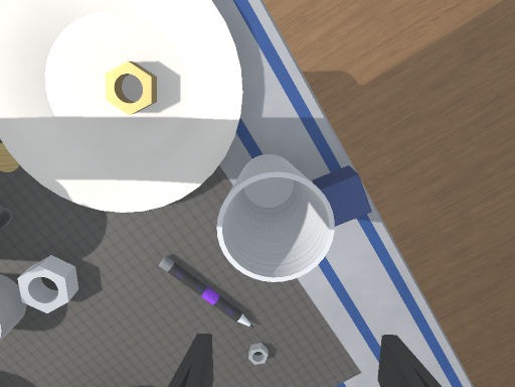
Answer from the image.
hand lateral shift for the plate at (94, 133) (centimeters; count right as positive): -14.0
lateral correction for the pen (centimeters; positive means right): -6.0
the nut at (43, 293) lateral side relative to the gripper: left
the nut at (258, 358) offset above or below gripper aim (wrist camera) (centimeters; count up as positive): -17.2
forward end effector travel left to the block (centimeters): 18.5
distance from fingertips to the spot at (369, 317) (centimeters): 27.1
